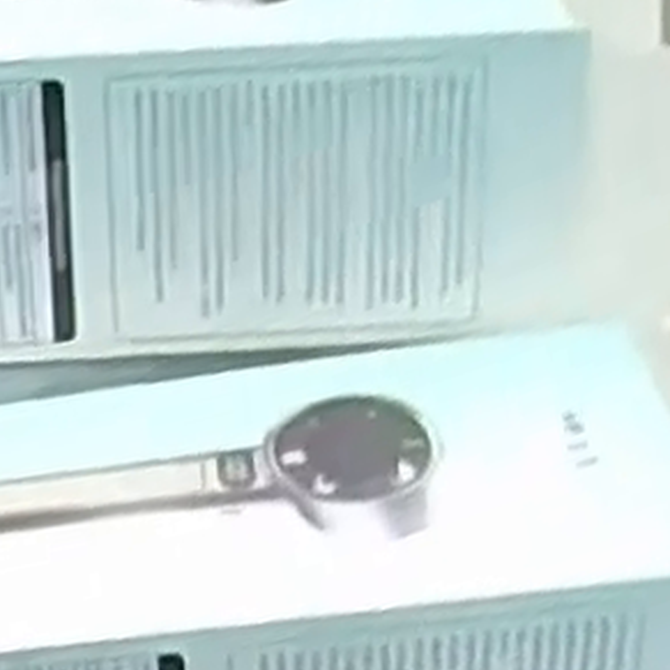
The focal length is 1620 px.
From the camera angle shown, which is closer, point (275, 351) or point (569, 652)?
point (569, 652)

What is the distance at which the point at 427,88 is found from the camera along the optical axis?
29.0 cm

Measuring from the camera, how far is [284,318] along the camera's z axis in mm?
299

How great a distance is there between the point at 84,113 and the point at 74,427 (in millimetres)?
54

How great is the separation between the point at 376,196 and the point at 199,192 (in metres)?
0.03

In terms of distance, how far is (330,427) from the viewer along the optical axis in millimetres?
282

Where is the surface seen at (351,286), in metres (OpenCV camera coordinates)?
(0.003, -0.009, 0.299)

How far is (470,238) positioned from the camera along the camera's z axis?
0.30 m

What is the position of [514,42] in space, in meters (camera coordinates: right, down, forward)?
(0.031, -0.051, 0.288)

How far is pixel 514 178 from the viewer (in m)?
0.30

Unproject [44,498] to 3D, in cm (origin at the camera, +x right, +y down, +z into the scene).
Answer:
(-4.8, 2.7, 26.7)

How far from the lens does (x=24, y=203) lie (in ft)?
0.92

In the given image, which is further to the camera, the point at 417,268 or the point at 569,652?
the point at 417,268

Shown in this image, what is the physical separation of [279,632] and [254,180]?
0.08 meters

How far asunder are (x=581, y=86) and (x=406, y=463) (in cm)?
7.5

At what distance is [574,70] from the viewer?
292 mm

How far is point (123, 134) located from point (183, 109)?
1.1 centimetres

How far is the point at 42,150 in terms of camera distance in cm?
27.7

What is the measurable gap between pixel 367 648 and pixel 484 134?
0.316ft

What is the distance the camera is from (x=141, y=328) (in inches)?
11.56

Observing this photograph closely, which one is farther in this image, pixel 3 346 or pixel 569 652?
pixel 3 346
